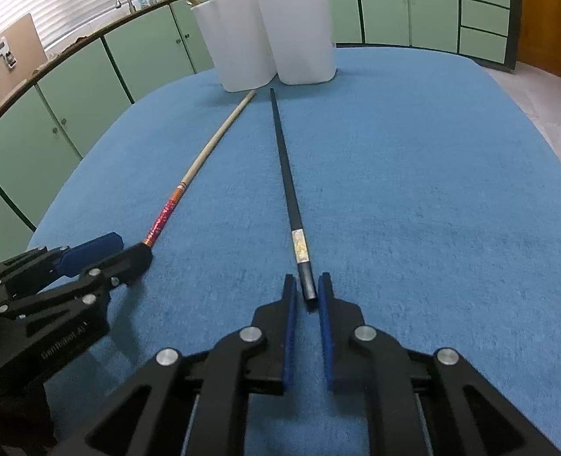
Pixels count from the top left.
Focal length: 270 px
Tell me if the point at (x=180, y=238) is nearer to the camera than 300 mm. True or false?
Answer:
True.
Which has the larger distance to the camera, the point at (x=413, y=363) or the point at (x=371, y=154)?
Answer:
In this photo, of the point at (x=413, y=363) and the point at (x=371, y=154), the more distant one is the point at (x=371, y=154).
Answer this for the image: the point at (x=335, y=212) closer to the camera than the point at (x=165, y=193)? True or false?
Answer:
True.
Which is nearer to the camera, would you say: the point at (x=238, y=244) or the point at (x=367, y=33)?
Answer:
Of the two, the point at (x=238, y=244) and the point at (x=367, y=33), the one nearest the camera is the point at (x=238, y=244).
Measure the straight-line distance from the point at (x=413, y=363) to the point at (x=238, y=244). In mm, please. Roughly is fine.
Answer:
The estimated distance from the point at (x=238, y=244) to the point at (x=413, y=363) is 117 mm.
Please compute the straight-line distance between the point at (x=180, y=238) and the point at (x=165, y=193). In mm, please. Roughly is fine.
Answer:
The 3D distance between the point at (x=180, y=238) and the point at (x=165, y=193) comes to 57 mm.
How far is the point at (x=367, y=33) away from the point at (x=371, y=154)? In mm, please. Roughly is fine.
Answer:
Measured in 3D, the distance from the point at (x=367, y=33) to the point at (x=371, y=154) is 2027 mm.
